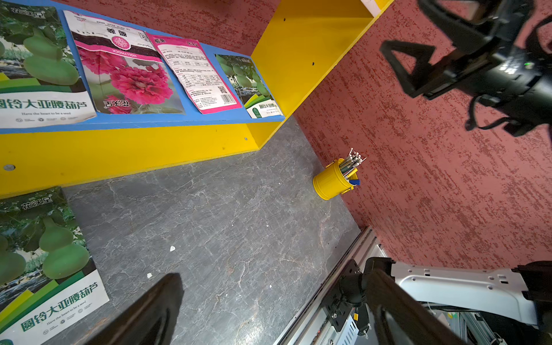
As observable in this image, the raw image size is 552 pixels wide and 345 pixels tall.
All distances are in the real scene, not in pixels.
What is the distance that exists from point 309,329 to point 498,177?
618 millimetres

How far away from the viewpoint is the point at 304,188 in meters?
0.647

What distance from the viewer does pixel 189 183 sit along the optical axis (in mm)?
421

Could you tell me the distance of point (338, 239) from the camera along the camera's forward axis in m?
0.628

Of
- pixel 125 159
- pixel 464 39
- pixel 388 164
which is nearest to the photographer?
pixel 464 39

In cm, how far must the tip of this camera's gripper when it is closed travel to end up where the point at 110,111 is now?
28.5

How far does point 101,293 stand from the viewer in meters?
0.268

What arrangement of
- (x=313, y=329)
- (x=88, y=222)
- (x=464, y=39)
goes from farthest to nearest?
(x=313, y=329) > (x=88, y=222) > (x=464, y=39)

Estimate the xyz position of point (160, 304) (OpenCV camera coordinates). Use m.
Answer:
(-0.046, 0.050, 0.078)

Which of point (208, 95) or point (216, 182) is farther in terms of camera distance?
point (216, 182)

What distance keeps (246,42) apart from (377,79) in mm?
465

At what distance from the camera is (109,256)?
293 millimetres

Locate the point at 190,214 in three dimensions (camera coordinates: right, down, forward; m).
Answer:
(-0.167, 0.082, 0.391)

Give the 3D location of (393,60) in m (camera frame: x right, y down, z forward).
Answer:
(0.175, -0.152, 0.283)

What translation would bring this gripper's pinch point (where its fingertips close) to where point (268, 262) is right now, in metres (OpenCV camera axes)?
(-0.011, 0.147, 0.350)

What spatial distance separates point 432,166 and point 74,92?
828mm

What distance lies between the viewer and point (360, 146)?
737mm

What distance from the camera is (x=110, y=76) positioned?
0.266m

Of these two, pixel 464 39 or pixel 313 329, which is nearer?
pixel 464 39

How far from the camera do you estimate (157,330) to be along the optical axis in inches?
3.13

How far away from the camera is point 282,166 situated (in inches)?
24.81

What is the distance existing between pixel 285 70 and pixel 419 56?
10.96 inches

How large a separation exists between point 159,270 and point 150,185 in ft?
0.485

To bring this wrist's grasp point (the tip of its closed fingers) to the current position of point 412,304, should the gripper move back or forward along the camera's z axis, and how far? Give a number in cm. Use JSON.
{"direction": "back", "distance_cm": 2.5}

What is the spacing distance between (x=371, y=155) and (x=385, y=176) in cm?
8.6

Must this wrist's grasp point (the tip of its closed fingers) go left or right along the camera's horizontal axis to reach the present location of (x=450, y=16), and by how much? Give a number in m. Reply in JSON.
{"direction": "right", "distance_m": 0.180}
